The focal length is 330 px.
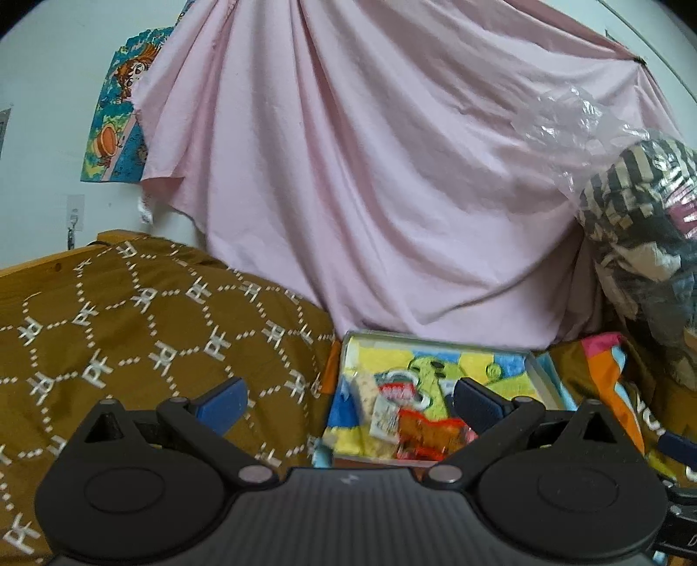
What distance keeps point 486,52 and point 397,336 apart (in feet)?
1.846

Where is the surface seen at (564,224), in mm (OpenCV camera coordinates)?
(430, -158, 536)

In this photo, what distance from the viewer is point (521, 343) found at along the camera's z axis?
0.555m

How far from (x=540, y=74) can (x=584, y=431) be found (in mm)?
684

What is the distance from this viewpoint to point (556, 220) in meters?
0.541

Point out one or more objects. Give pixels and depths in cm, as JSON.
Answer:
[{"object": "red packet", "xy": [429, 433], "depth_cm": 34.5}, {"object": "brown patterned quilt", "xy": [144, 331], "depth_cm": 29.3}]

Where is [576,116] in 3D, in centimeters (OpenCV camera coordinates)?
(38.3, -31.7, 38.0)

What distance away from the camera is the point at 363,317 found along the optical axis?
53.6 cm

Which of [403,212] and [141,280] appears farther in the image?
[403,212]

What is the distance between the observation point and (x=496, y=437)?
72 millimetres

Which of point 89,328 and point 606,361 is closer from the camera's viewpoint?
point 89,328

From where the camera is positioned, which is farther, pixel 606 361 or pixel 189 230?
pixel 189 230

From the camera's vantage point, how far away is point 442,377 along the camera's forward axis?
49.3 cm

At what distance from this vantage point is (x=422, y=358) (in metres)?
0.525

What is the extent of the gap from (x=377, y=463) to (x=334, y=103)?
53.4cm

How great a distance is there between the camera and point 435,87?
493 millimetres

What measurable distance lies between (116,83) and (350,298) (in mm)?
710

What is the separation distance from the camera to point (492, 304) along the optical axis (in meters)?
0.567
